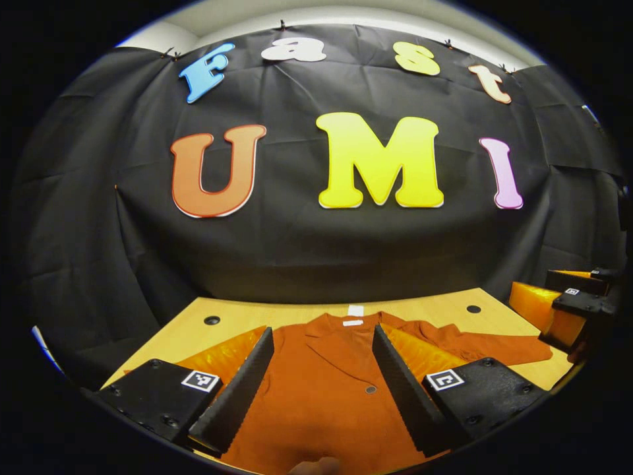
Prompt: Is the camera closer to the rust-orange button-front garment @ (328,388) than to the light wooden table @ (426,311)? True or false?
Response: true

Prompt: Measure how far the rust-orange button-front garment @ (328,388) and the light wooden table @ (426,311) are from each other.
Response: approximately 0.389 m

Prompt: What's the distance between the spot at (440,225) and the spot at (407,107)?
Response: approximately 0.419 m

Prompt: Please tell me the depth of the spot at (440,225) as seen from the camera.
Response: approximately 0.520 m

